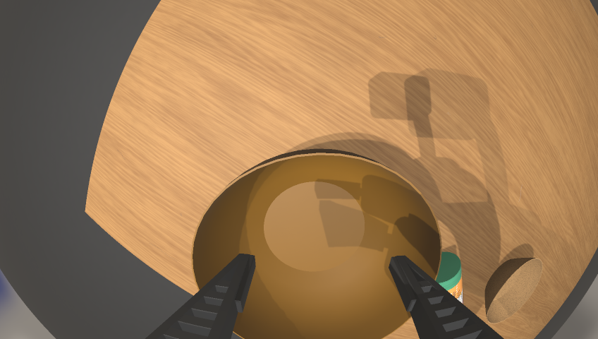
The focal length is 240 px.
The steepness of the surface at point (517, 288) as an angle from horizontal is 59°.
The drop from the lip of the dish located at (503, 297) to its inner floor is 0.03 m.
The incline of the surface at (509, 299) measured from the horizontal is 59°.
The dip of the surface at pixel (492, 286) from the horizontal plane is 60°.
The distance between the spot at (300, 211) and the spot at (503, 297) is 0.36 m.
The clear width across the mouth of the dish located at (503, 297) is 0.11 m.
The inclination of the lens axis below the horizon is 77°.
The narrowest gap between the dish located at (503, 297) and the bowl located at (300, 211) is 0.17 m.
